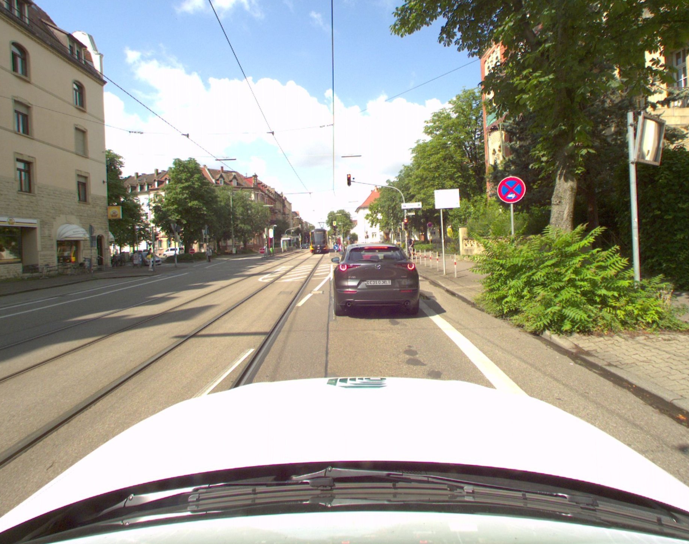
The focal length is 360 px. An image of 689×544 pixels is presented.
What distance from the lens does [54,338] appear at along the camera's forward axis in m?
6.78

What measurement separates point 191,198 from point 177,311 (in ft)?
136

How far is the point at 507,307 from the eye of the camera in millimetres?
7010

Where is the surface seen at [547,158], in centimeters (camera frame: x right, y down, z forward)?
(415, -230, 717)

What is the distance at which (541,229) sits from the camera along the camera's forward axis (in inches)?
254

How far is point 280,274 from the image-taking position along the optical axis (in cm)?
1869

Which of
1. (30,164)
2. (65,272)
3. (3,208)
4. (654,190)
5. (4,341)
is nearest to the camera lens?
(4,341)

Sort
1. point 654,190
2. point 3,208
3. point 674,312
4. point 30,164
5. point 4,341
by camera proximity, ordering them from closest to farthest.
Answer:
point 674,312
point 4,341
point 654,190
point 3,208
point 30,164

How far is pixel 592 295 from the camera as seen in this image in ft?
19.2

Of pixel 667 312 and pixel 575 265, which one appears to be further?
pixel 575 265

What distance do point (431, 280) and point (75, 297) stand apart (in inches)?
556

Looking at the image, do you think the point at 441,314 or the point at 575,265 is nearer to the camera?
the point at 575,265

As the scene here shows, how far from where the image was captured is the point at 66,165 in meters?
25.2

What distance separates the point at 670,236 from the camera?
789cm

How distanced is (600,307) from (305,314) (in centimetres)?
531

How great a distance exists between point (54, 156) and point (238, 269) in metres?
14.2

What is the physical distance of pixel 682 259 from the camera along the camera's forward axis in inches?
310

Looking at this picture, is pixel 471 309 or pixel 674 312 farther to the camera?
pixel 471 309

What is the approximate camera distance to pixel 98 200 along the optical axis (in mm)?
28662

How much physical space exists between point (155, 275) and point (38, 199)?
320 inches

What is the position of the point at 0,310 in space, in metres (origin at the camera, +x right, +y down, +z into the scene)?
(-11.18, 1.20, 12.23)

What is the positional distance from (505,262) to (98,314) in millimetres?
9747

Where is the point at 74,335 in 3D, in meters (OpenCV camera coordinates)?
(-5.02, 1.15, 7.01)
